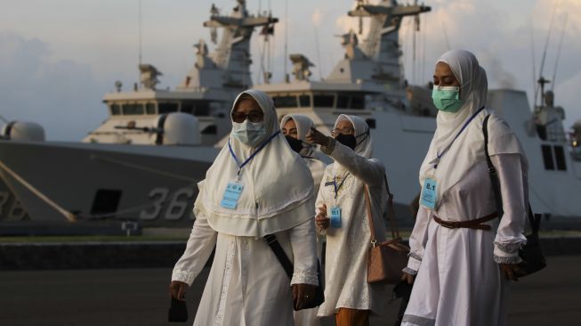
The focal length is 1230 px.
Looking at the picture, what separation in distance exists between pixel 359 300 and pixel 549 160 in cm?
3216

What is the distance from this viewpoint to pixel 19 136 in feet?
104

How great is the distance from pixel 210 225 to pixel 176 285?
1.08ft

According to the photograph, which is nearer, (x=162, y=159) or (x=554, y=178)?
(x=162, y=159)

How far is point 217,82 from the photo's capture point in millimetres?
42344

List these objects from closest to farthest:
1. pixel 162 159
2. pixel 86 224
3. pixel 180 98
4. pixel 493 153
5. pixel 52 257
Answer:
pixel 493 153
pixel 52 257
pixel 86 224
pixel 162 159
pixel 180 98

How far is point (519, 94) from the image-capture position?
1436 inches

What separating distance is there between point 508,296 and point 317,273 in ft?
2.90

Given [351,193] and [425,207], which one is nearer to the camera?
[425,207]

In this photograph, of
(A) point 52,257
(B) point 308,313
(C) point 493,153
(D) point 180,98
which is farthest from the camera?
(D) point 180,98

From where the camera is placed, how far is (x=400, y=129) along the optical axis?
111 feet

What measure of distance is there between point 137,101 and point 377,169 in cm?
2984

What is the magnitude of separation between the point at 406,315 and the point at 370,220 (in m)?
2.02

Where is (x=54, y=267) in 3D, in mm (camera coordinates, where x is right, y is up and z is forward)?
(-2866, -1271, 14984)

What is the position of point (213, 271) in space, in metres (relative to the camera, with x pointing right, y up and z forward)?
(-0.36, -0.50, 5.74)

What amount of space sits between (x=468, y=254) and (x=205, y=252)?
4.13 ft

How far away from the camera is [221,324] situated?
5.61 metres

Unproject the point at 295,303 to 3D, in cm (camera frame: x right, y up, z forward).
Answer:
(2, -64, 562)

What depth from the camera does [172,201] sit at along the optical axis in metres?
31.0

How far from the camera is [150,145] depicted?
30.9m

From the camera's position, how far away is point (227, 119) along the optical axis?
37531 millimetres

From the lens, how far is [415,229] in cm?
600

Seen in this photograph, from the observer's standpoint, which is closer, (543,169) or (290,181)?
(290,181)
